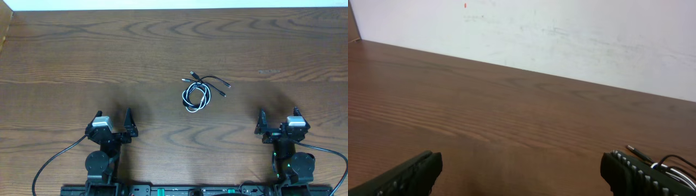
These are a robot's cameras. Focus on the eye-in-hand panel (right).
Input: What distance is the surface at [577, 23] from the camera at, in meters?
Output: 0.531 m
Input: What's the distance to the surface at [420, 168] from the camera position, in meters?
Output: 0.079 m
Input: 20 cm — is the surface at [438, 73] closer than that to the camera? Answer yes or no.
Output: No
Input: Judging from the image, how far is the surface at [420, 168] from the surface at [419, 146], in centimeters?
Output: 24.3 cm
